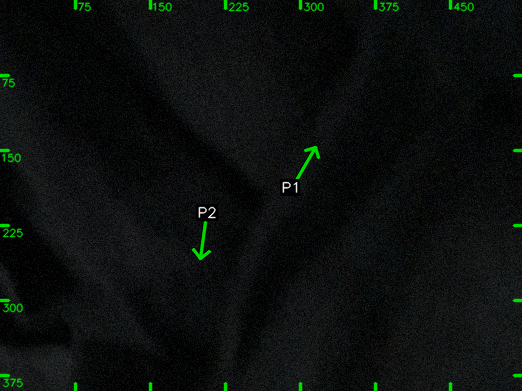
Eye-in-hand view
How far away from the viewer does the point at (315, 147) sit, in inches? 4.9 inches
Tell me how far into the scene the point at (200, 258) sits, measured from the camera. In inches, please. 5.2 inches
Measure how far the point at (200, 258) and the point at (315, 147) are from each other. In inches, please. 1.1 inches
